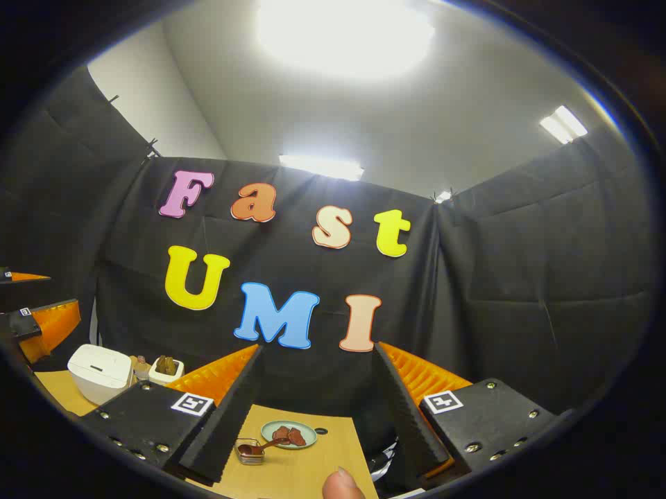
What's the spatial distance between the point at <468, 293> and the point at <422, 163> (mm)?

Estimated: 2683 millimetres.

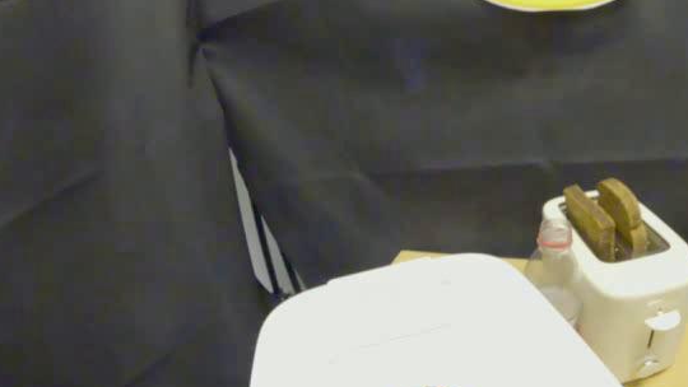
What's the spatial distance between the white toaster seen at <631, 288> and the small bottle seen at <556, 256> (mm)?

Estimated: 90 millimetres.

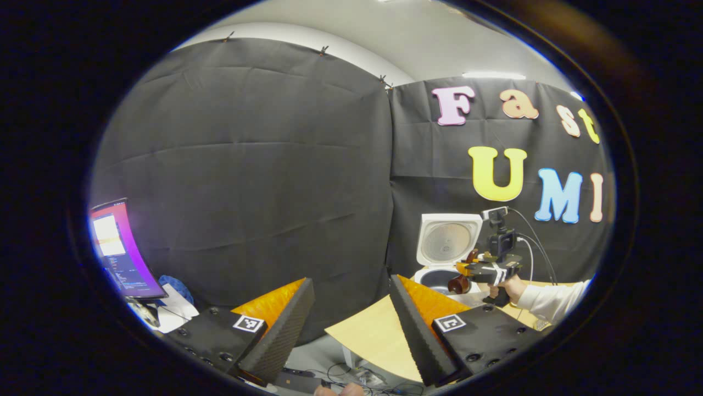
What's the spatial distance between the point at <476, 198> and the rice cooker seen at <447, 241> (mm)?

Estimated: 441 millimetres.

